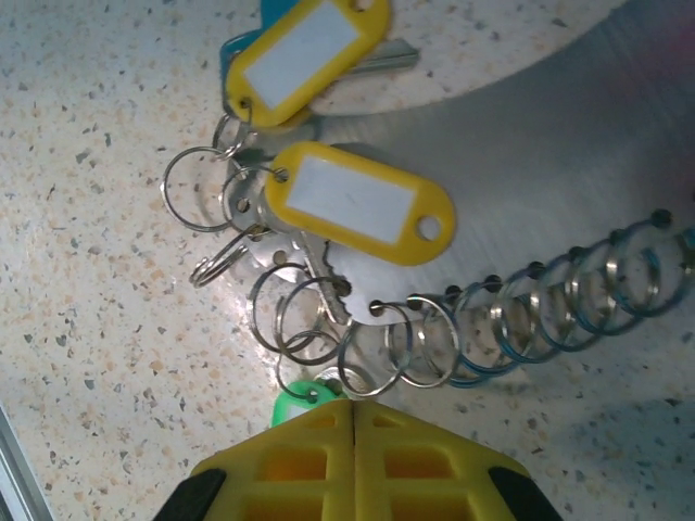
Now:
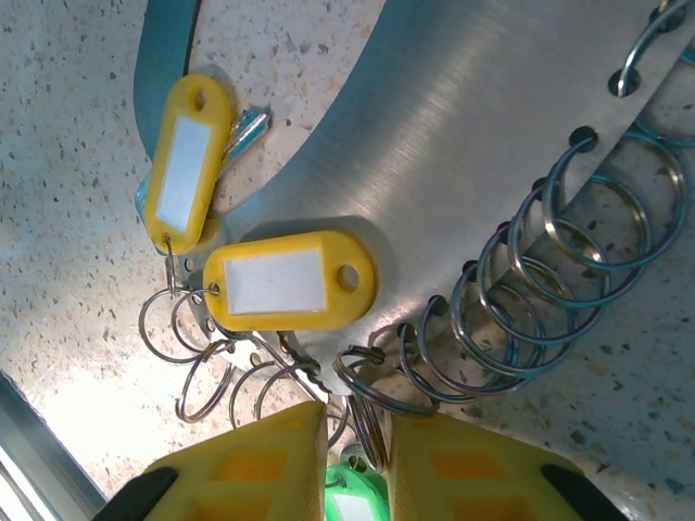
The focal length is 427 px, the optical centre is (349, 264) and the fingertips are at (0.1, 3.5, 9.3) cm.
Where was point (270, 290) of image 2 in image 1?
[344, 203]
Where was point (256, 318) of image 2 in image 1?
[315, 221]
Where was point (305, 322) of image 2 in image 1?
[367, 246]
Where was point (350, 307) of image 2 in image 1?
[418, 252]
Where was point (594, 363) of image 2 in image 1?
[572, 373]
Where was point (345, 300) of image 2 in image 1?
[418, 244]
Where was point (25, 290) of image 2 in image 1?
out of view
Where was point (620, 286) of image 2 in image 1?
[620, 327]
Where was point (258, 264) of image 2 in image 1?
[344, 175]
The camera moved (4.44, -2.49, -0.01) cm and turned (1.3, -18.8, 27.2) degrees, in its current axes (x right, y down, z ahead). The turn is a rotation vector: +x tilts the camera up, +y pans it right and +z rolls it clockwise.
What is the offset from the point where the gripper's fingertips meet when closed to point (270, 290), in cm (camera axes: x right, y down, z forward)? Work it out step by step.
Match in image 1: (344, 203)
Lens distortion: small
Corrected for the turn = (344, 203) rotated by (-1.3, 18.8, -27.2) degrees = (456, 186)
Shift in x = 456 - 270 = 186 px
Pixels from centre = 456 - 349 = 107 px
Depth = (focal length * move right - pixels from centre * move ahead) / shift = (427 * 4.44 - 107 * (-0.01)) / 186 = (1895.88 - (-1.07)) / 186 = 1896.95 / 186 = 10.2 cm
Right of the camera = (x - centre x) * depth / focal length = (270 - 349) * 10.2 / 427 = -1.9 cm
Down from the camera = (y - centre y) * depth / focal length = (290 - 264) * 10.2 / 427 = 0.6 cm
From the fingertips = (right, down, depth) - fingertips = (-1.9, 0.6, 10.2) - (0.1, 3.5, 9.3) = (-2.0, -2.9, 0.9) cm
Would the fingertips close on that exact spot? no
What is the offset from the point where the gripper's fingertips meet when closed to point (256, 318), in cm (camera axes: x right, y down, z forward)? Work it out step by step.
Match in image 1: (315, 221)
Lens distortion: small
Corrected for the turn = (315, 221) rotated by (-1.3, 18.8, -27.2) degrees = (438, 217)
Shift in x = 438 - 256 = 182 px
Pixels from centre = 438 - 349 = 89 px
Depth = (focal length * move right - pixels from centre * move ahead) / shift = (427 * 4.44 - 89 * (-0.01)) / 182 = (1895.88 - (-0.89)) / 182 = 1896.77 / 182 = 10.4 cm
Right of the camera = (x - centre x) * depth / focal length = (256 - 349) * 10.4 / 427 = -2.3 cm
Down from the camera = (y - centre y) * depth / focal length = (318 - 264) * 10.4 / 427 = 1.3 cm
From the fingertips = (right, down, depth) - fingertips = (-2.3, 1.3, 10.4) - (0.1, 3.5, 9.3) = (-2.4, -2.2, 1.1) cm
Would the fingertips close on that exact spot? no
